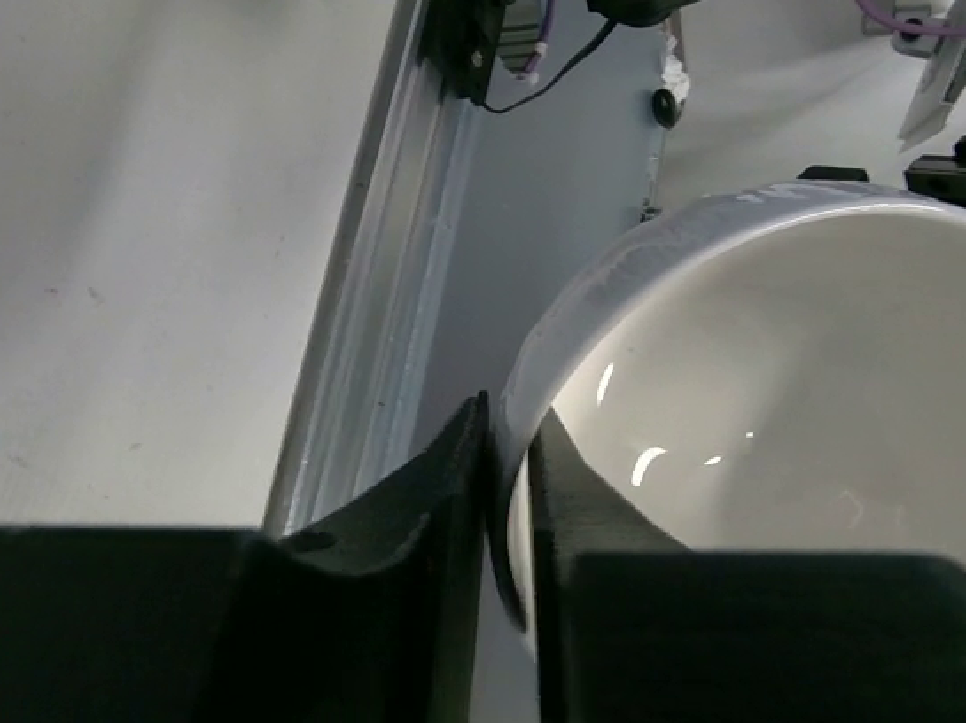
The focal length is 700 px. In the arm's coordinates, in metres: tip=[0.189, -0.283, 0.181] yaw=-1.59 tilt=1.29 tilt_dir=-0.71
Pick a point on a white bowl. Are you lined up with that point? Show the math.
White bowl: at (802, 365)
Where the gripper would land, going straight down: (34, 374)
Offset right in the image: about 0.057 m
Offset up in the image: about 0.009 m
Image right, in the arm's axes = (cos(yaw), sin(yaw)) = (cos(-1.59), sin(-1.59)) = (-0.019, -1.000)
Image up, in the arm's axes = (-sin(yaw), cos(yaw)) = (1.000, -0.019)
Move = offset right * image right + offset up * image up = 0.057 * (-0.019, -1.000) + 0.009 * (1.000, -0.019) = (0.008, -0.057) m
Target = tip + move = (0.189, -0.283) + (0.008, -0.057) = (0.197, -0.340) m
Distance to move = sqrt(0.008^2 + (-0.057)^2) = 0.058 m
Lined up (within 0.02 m)? 0.058 >= 0.02, so no
